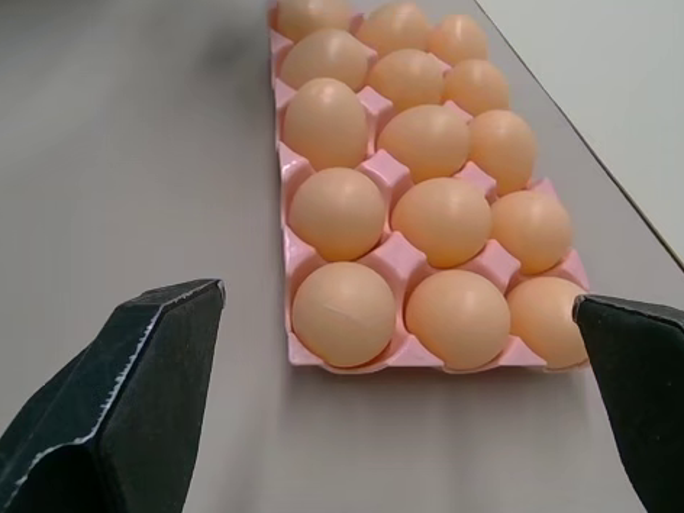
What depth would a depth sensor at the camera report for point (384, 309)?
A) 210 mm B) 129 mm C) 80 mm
A)
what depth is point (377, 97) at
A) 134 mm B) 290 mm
B)
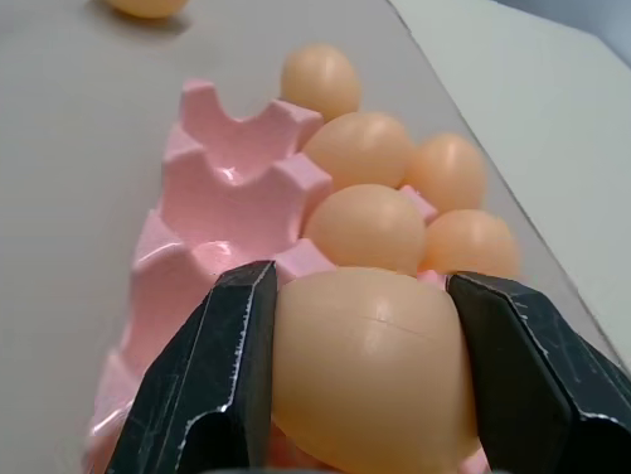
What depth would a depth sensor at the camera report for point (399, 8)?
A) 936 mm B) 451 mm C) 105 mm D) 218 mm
B)
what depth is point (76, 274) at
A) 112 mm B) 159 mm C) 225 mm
B)
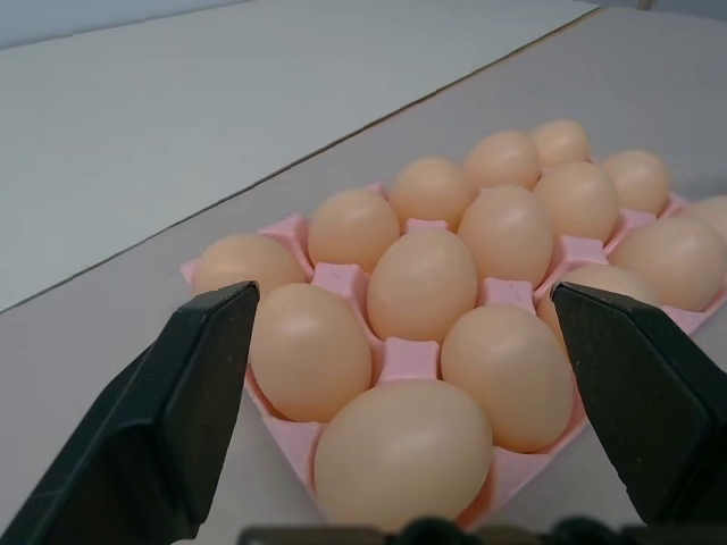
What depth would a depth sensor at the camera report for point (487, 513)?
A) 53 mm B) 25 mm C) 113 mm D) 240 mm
C)
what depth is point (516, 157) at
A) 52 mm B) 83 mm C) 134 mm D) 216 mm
D)
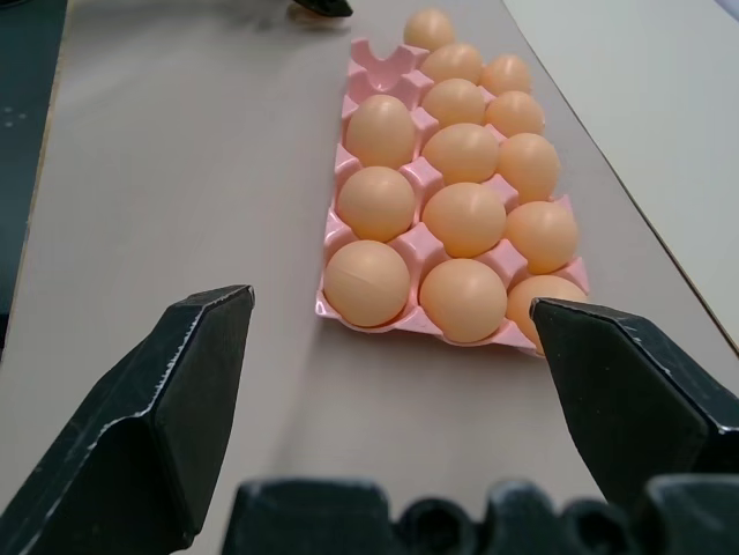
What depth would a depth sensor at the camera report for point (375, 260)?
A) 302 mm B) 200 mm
B)
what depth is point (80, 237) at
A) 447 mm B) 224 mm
B)
